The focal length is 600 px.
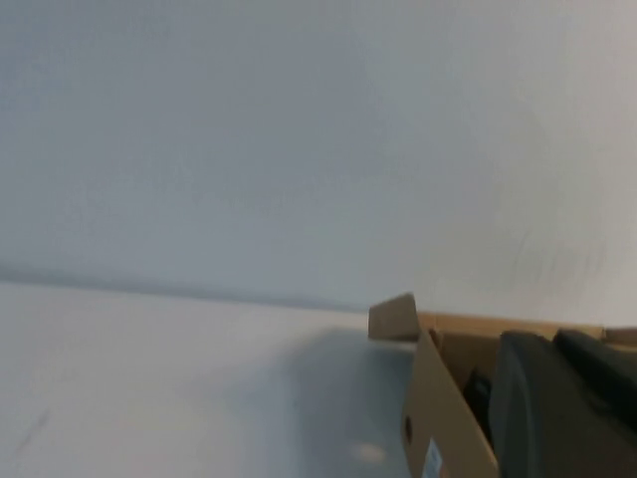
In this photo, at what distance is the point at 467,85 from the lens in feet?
2.33

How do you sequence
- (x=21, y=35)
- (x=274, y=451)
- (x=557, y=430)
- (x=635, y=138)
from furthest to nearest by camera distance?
1. (x=635, y=138)
2. (x=21, y=35)
3. (x=274, y=451)
4. (x=557, y=430)

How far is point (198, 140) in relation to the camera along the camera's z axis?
28.41 inches

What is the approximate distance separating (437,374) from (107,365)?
0.35 m

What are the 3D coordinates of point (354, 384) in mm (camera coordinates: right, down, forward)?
(45, 150, 684)

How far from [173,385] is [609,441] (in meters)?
0.60

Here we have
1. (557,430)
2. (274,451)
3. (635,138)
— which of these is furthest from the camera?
(635,138)

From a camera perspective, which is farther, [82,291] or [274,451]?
[82,291]

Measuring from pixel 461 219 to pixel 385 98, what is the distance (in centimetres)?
19.6

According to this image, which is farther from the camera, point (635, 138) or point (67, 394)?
point (635, 138)

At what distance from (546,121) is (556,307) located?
27.9 cm

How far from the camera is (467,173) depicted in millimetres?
766

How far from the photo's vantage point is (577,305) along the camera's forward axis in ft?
2.87

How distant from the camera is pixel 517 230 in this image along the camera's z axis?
81.0cm

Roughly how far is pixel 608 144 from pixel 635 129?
3.5cm

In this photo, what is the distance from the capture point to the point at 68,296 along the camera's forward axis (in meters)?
0.78

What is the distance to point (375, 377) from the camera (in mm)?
703

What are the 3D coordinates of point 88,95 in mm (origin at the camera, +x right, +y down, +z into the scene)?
(-256, -178, 688)

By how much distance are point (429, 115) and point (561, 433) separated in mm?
685

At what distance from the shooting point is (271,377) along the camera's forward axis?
2.210ft

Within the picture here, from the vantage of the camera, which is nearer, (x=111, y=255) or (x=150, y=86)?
(x=150, y=86)

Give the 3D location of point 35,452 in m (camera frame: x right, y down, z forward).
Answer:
(-0.239, 0.171, 0.522)

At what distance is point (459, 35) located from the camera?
26.94 inches
